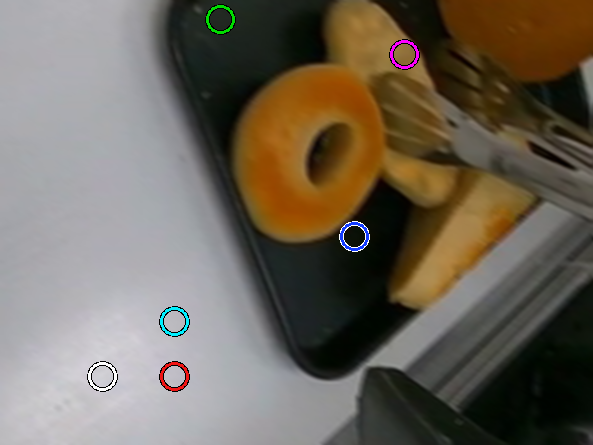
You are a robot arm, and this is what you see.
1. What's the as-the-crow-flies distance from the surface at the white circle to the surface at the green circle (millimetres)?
200
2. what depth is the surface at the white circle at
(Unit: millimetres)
440
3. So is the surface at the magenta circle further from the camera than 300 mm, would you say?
Yes
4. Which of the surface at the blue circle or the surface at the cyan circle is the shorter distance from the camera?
surface at the cyan circle
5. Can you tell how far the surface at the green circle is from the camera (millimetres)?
491
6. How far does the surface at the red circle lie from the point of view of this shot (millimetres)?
471
